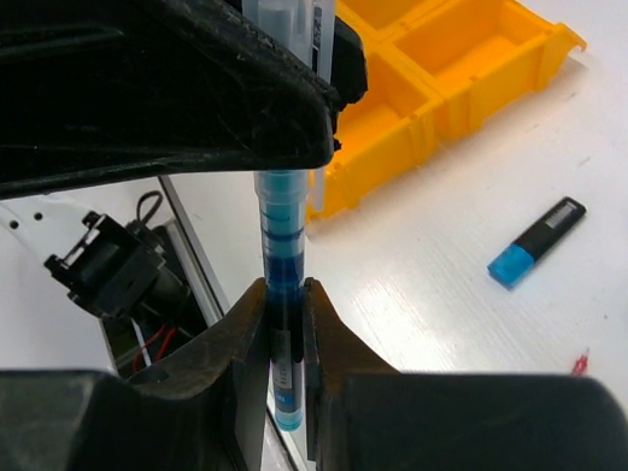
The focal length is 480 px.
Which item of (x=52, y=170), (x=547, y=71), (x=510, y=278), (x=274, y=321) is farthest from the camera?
(x=547, y=71)

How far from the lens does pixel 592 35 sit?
54.2cm

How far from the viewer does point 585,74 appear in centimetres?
51.9

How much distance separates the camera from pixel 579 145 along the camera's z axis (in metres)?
0.479

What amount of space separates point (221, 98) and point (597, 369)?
1.338 feet

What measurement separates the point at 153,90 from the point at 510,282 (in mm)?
406

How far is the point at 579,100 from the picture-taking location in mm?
505

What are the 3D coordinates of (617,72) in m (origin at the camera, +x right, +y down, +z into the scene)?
(0.328, -0.176, 0.508)

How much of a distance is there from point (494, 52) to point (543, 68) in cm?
8.5

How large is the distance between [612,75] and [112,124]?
57.9 centimetres

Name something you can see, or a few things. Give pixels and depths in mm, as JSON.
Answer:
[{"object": "blue pen", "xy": [283, 228], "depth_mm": 103}]

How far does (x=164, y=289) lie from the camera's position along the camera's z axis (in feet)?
1.538

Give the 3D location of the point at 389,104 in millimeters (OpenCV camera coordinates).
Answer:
(90, -156, 559)

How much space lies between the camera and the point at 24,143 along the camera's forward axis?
8.4 centimetres

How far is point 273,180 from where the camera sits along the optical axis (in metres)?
0.095

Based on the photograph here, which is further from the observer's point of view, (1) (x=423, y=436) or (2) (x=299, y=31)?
(2) (x=299, y=31)

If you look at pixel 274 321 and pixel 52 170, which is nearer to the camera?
pixel 52 170

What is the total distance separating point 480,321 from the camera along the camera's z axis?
1.382 feet
